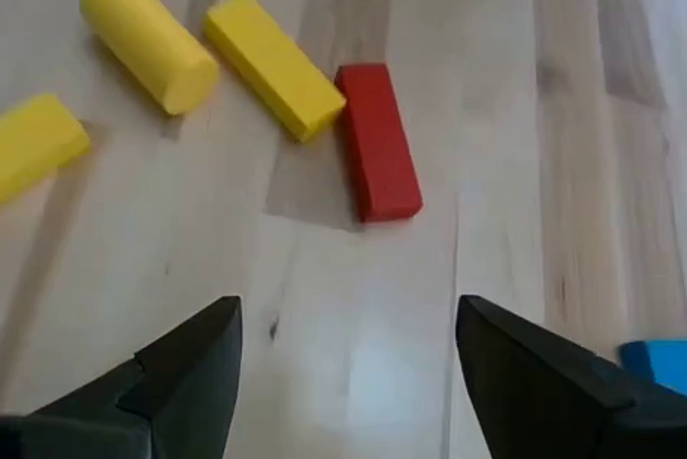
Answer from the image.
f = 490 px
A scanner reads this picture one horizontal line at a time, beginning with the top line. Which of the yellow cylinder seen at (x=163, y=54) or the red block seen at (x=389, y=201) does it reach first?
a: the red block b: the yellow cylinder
b
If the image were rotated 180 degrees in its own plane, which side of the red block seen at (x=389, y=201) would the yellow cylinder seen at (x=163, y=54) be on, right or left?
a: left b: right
b
